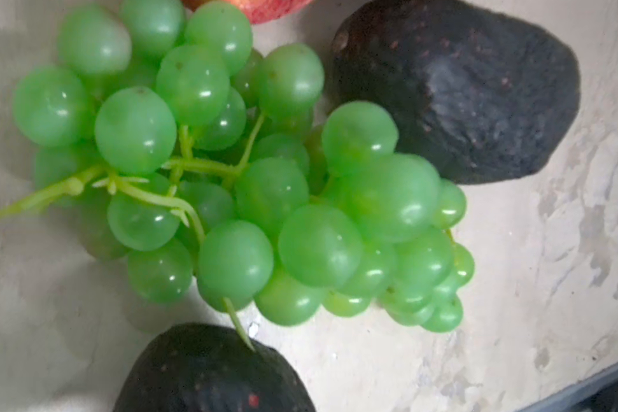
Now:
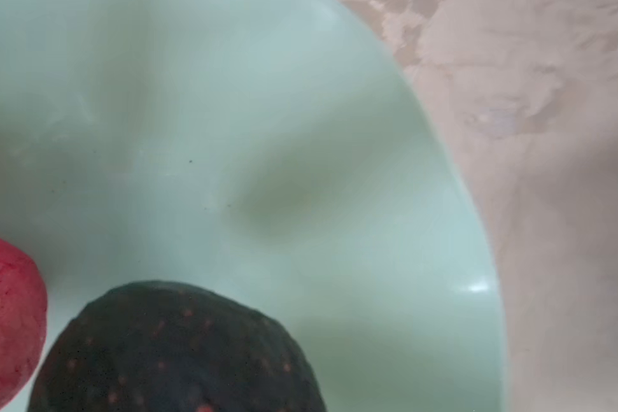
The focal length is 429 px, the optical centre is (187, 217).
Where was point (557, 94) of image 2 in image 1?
out of view
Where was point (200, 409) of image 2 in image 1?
moved
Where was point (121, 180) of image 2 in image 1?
out of view
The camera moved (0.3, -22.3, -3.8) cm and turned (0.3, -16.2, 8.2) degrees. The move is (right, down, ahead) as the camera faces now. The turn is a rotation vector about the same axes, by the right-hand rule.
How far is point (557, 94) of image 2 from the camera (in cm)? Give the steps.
Match in image 1: out of view, so can't triangulate
Estimated depth ≈ 17.8 cm
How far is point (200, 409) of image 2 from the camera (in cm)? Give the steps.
Match in image 1: it moved, so can't triangulate
Estimated depth ≈ 6.7 cm
